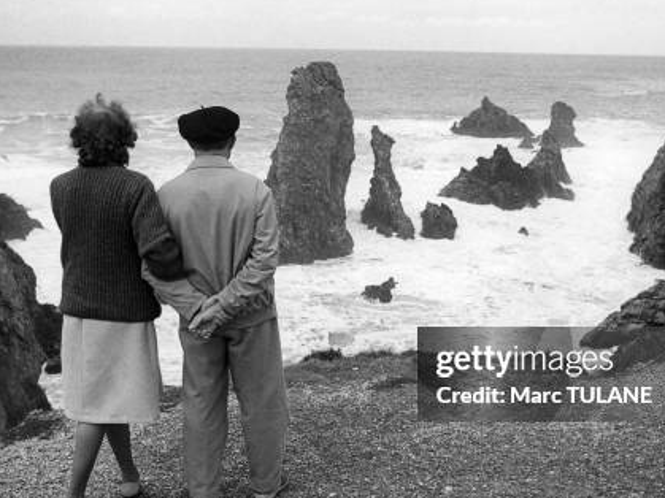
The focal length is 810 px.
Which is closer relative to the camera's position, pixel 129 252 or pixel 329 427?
pixel 129 252

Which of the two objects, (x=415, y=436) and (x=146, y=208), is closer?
(x=146, y=208)

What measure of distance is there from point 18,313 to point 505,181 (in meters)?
24.4

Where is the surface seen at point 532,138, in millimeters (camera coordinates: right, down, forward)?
(12727, -7015, 51873)

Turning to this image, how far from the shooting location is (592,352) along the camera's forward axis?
428 inches

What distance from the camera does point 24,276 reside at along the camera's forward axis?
48.5 ft

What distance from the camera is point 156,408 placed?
16.2ft

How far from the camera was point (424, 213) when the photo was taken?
2717 centimetres

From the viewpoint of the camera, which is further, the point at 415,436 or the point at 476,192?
the point at 476,192

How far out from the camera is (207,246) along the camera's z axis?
4847 millimetres

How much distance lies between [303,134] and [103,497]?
68.9 ft

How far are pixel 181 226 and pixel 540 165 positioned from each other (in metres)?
30.1

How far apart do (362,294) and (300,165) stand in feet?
22.3

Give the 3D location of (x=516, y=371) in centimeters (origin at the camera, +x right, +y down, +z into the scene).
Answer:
(222, 148, 976)

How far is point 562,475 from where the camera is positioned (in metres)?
5.92

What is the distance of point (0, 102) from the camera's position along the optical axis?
76630 mm

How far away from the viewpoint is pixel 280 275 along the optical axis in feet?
74.1

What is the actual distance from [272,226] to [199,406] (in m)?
1.26

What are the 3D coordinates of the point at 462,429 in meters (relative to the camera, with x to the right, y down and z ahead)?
(1.14, 1.57, 7.05)

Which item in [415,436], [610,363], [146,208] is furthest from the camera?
[610,363]

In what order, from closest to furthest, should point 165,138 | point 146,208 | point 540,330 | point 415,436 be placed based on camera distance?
point 146,208 → point 415,436 → point 540,330 → point 165,138

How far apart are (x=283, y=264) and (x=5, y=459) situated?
17229mm

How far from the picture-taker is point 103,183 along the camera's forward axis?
4686 millimetres
